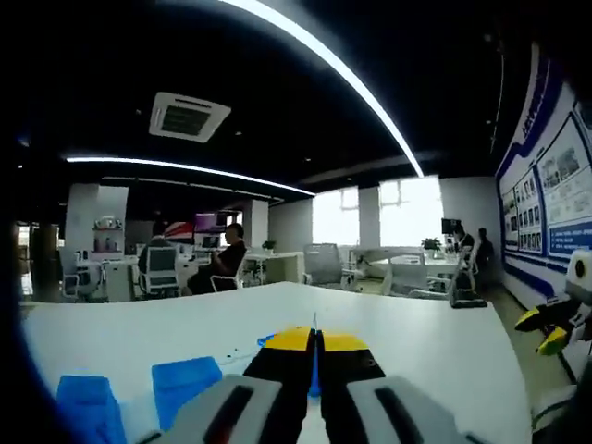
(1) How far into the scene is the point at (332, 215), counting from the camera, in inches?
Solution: around 201.3 inches
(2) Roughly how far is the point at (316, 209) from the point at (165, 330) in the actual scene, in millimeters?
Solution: around 5117 millimeters
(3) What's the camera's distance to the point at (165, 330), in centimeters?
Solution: around 40.3 centimeters
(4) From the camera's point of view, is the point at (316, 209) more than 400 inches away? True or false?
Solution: false
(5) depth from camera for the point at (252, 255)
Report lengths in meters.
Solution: around 4.039 meters
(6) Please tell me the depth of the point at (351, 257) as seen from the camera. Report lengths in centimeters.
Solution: around 475.9 centimeters
